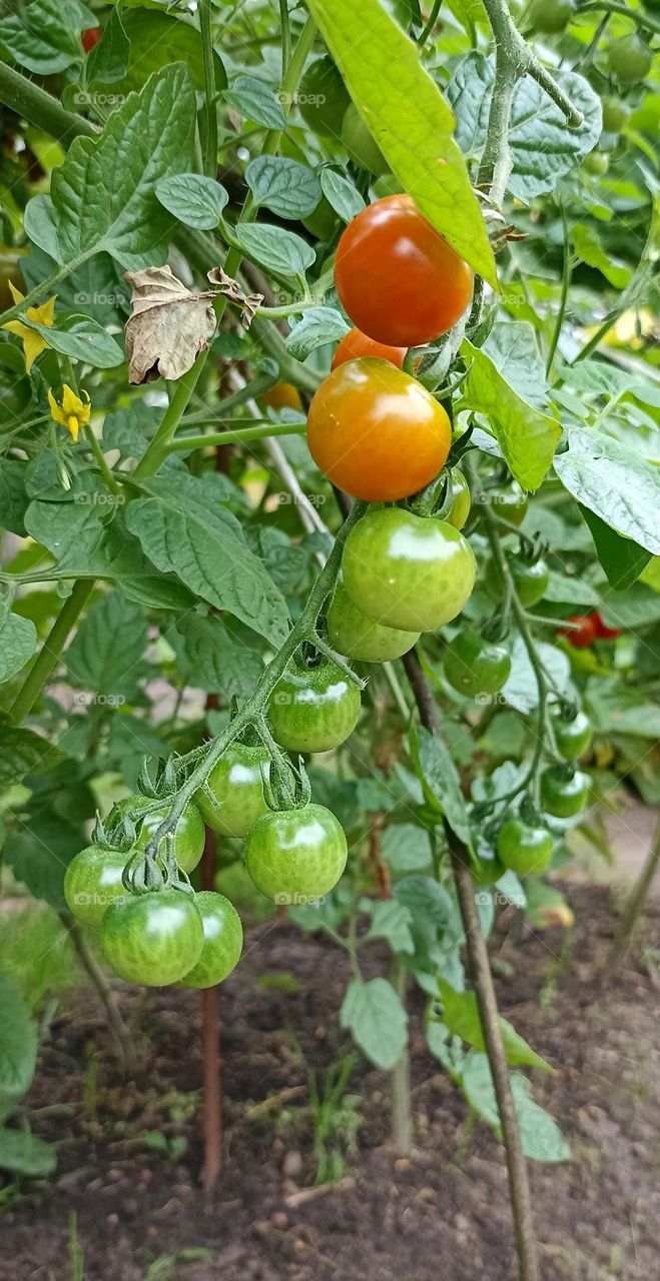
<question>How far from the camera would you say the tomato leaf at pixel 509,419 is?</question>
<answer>About 29.6 cm</answer>
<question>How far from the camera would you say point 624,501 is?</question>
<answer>About 33.3 cm</answer>
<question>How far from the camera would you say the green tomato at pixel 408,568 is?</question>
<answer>About 28.8 cm</answer>
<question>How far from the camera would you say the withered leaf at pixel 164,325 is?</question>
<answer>About 32.3 cm</answer>
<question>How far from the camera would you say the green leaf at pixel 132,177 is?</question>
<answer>About 37.3 cm</answer>
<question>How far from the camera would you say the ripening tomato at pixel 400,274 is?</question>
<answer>About 27.8 cm</answer>
